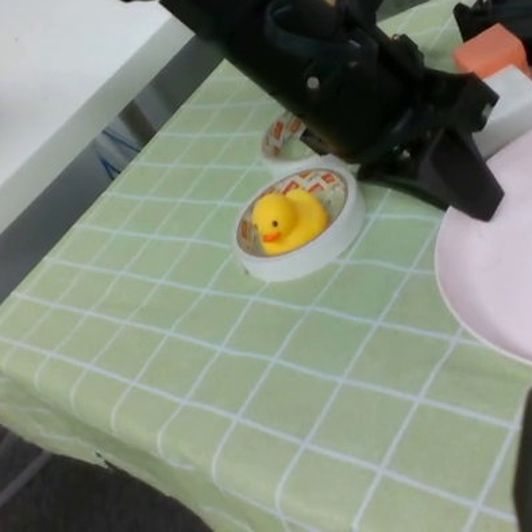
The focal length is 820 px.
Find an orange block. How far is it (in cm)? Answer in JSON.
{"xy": [493, 50], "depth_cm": 50.8}
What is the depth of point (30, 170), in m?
0.78
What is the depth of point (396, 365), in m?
0.42
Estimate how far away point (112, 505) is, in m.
1.55
